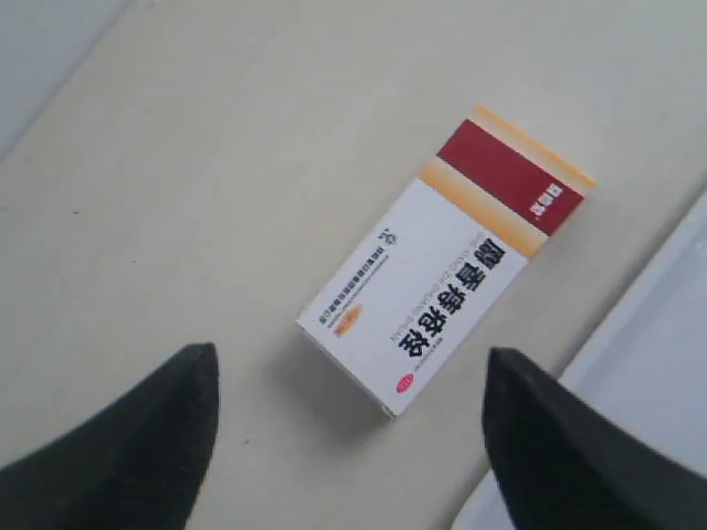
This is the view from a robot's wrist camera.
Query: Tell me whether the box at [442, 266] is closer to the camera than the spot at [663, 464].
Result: no
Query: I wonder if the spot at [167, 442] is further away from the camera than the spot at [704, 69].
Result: no
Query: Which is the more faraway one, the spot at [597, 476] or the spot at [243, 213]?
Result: the spot at [243, 213]
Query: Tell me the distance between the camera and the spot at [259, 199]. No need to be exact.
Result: 29 cm
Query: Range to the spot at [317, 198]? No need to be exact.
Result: 28 cm
